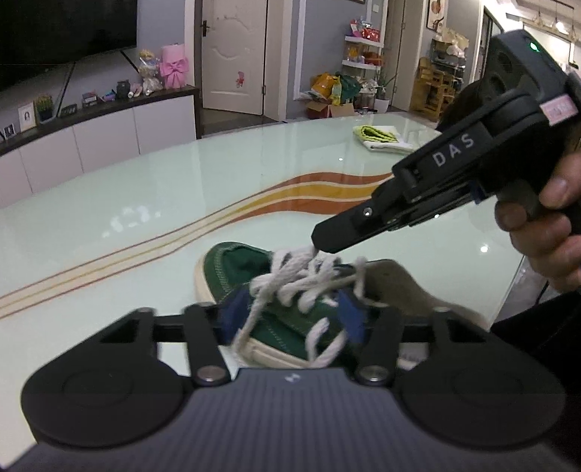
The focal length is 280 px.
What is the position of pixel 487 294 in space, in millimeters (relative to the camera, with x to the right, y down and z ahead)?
(253, 76, 289)

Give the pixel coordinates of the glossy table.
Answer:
(103, 219)

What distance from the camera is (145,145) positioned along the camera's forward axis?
1437 millimetres

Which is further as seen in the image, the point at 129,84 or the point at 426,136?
the point at 129,84

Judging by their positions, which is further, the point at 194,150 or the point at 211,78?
the point at 211,78

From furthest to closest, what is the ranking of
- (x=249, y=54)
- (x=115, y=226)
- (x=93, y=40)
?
1. (x=249, y=54)
2. (x=93, y=40)
3. (x=115, y=226)

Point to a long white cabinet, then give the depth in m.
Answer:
(103,133), 1.246 m

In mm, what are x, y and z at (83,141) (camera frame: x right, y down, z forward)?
(-1178, -525, 1192)

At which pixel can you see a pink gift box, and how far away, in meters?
(174, 66), 1.411 meters

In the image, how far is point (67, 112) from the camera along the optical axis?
120.6cm

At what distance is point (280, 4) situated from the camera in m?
1.778

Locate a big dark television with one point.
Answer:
(62, 29)

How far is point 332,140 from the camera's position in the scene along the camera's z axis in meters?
0.645

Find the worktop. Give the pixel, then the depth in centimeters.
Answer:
(140, 204), 39.1 centimeters

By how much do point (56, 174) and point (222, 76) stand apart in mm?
1853

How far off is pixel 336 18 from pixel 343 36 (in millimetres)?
213

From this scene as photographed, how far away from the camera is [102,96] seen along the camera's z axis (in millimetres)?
1349

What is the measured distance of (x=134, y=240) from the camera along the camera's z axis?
32.7cm

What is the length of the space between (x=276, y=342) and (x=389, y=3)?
3932 millimetres

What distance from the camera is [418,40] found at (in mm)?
2598

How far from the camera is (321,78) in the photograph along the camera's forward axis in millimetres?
2193

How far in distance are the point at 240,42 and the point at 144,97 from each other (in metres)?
1.331

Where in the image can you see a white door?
(231,51)
